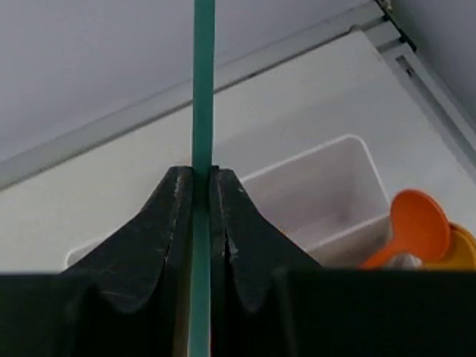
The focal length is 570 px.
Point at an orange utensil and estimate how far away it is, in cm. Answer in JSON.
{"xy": [418, 219], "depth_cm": 31.8}
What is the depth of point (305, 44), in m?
0.555
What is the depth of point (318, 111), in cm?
50.5
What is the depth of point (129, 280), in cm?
7.6
